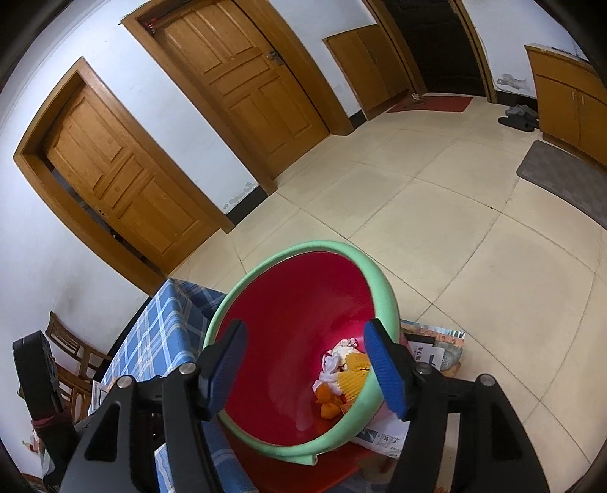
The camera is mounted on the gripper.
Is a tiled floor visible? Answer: Yes.
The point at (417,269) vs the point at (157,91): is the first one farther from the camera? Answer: No.
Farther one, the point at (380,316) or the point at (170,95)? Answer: The point at (170,95).
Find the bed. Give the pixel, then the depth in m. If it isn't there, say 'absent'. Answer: absent
